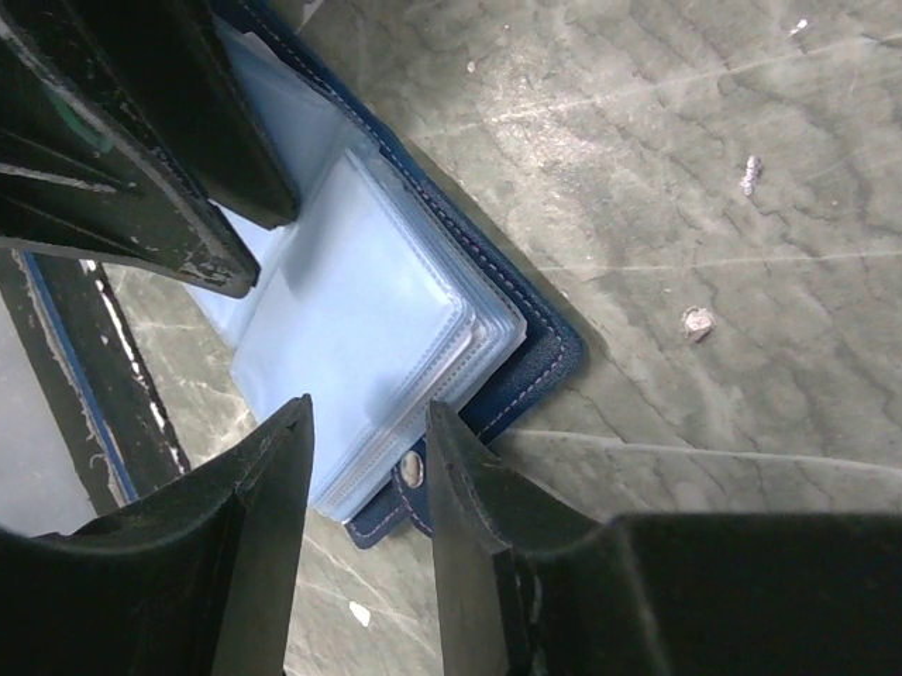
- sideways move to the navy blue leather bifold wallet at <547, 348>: Right by 4.2 centimeters
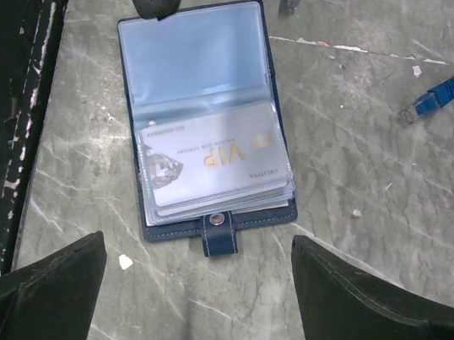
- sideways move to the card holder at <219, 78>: Right by 1.2 centimeters
